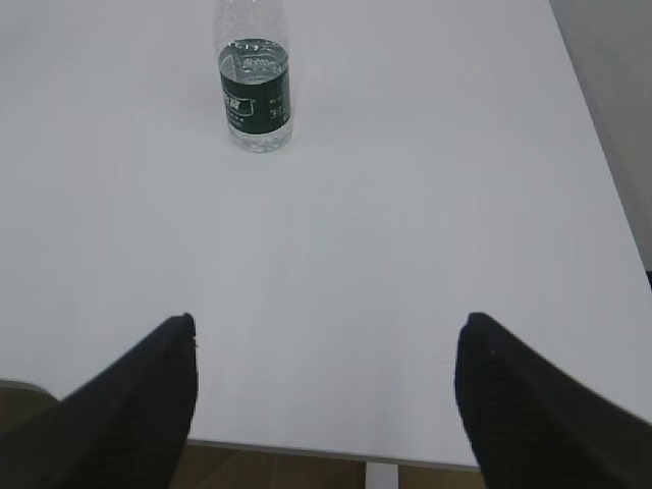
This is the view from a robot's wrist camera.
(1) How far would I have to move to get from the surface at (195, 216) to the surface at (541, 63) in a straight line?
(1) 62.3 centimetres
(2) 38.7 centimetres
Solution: 2
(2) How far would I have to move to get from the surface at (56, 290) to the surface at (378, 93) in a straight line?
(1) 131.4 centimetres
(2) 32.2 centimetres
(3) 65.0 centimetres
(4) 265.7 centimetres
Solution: 2
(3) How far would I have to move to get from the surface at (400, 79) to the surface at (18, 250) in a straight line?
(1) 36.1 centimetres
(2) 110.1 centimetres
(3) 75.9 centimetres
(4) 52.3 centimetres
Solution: 1
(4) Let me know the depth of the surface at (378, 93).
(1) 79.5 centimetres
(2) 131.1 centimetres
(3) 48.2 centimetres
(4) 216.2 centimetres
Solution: 3
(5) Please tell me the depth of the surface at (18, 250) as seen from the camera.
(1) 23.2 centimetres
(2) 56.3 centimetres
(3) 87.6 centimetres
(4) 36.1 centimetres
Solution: 4
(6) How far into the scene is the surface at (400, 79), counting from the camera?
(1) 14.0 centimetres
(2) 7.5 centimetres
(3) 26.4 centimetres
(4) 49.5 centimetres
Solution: 4
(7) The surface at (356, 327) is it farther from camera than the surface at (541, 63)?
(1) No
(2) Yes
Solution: 1
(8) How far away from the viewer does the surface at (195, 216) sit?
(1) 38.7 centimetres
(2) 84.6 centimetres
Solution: 1
